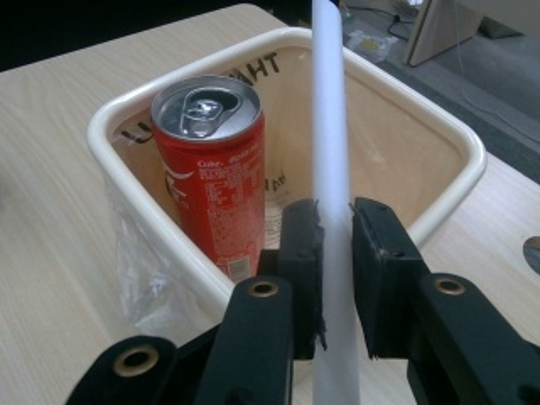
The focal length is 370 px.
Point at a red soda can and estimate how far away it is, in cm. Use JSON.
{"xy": [215, 169], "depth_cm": 17.8}
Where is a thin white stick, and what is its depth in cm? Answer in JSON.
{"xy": [328, 137], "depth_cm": 11.6}
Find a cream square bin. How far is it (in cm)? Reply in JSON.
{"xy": [115, 113], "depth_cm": 18.4}
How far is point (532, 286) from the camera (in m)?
0.312
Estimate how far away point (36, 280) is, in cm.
27.4
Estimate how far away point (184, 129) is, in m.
0.171
